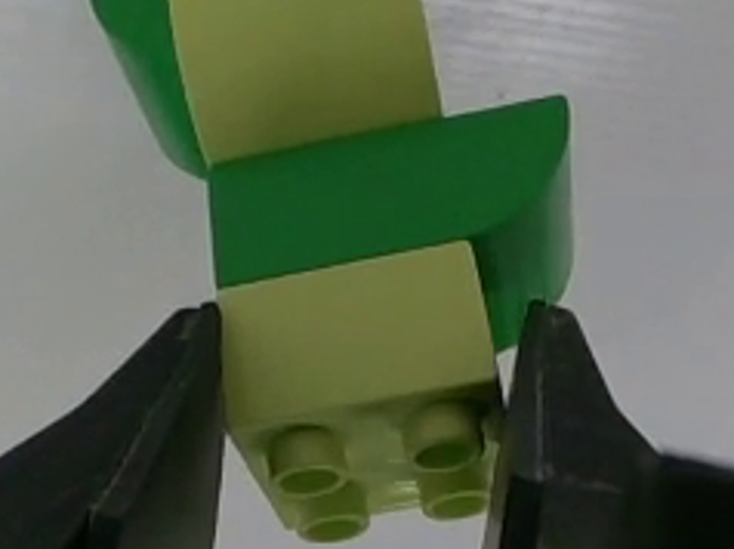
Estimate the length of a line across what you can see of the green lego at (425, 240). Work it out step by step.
Physical span ~ 4.5 cm
Opposite edges: (217, 280), (568, 214)
Span in the image = sqrt((568 - 217)**2 + (280 - 214)**2) = 357 px
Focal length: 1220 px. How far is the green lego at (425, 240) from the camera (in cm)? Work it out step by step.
Depth = focal length * physical span / span in the image = 1220 * 4.5 / 357 = 15.4 cm
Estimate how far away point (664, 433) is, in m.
0.326
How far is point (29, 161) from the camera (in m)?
0.228
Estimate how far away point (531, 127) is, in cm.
15.3
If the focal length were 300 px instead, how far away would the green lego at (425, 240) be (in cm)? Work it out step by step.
Depth = focal length * physical span / span in the image = 300 * 4.5 / 357 = 3.8 cm
